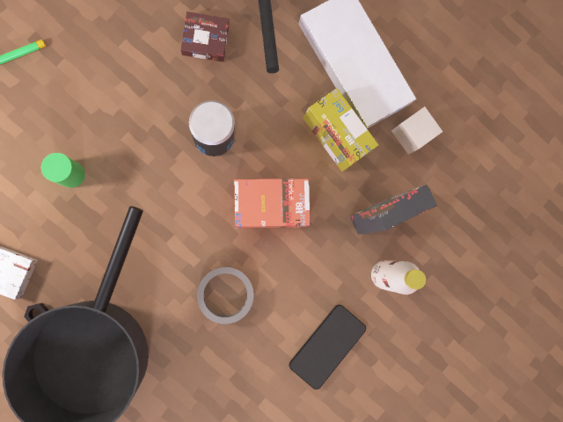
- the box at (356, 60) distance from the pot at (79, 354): 71.2 cm.
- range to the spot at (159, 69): 96.1 cm.
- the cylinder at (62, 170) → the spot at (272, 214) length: 34.8 cm.
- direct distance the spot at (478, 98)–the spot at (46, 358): 92.0 cm.
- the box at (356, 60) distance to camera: 95.7 cm.
